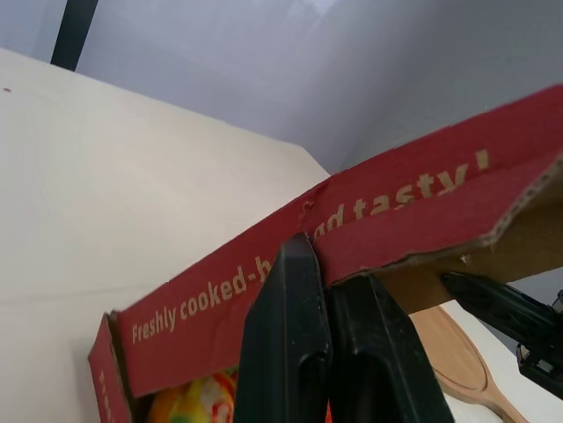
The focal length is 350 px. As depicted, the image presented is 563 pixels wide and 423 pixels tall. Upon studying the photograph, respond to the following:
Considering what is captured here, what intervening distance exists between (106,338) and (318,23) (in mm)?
959

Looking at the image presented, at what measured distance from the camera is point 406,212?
7.0 cm

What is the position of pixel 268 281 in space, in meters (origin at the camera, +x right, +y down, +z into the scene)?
(-0.003, 0.014, 0.071)

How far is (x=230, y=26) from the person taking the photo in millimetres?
839

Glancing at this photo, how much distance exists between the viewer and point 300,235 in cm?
9.3

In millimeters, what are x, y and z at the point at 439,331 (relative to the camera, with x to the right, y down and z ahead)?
(221, 170, 484)

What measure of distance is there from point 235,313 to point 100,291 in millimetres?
162

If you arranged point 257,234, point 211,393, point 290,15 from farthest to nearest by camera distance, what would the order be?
point 290,15 > point 211,393 > point 257,234

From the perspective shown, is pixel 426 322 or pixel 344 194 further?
pixel 426 322

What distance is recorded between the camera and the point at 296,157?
0.82 metres

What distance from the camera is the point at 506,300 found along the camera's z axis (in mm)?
230

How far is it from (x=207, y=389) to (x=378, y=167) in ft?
0.43

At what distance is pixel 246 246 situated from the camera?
4.80 inches

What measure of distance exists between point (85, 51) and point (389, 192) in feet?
2.72

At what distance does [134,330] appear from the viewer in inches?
6.58

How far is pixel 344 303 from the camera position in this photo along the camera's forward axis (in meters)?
0.07

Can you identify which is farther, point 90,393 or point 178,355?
point 90,393

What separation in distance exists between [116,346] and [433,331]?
0.43 m

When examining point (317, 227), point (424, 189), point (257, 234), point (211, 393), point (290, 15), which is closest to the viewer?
point (424, 189)

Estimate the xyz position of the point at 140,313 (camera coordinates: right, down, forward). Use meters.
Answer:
(-0.069, 0.049, 0.165)

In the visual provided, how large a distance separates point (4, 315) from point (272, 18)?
2.903 ft

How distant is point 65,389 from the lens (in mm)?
177

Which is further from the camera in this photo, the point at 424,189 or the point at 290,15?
the point at 290,15
